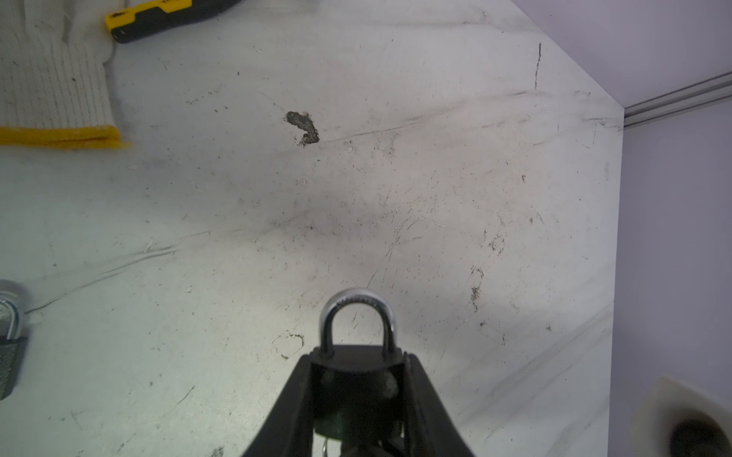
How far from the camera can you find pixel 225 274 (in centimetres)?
19.0

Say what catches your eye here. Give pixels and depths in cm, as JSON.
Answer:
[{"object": "padlock", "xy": [357, 358], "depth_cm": 8.8}]

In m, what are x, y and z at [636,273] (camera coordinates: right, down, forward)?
(0.504, 0.083, 0.467)

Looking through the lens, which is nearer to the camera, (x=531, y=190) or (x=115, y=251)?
(x=115, y=251)

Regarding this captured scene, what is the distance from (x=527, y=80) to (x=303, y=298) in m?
0.406

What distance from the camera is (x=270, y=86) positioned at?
210mm

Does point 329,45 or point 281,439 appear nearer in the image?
point 281,439

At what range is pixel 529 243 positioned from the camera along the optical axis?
351 millimetres

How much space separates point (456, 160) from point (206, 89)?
0.822 ft

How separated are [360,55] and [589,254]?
1.503ft

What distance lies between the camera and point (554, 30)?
0.394 m

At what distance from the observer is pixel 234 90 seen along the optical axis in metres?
0.198

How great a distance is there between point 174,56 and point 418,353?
31.3cm

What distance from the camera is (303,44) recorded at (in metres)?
0.223

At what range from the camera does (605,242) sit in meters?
0.446

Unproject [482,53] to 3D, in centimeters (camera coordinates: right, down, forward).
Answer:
(15.6, -20.3, 32.5)

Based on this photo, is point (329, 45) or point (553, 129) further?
point (553, 129)

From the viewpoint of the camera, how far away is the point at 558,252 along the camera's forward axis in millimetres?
380
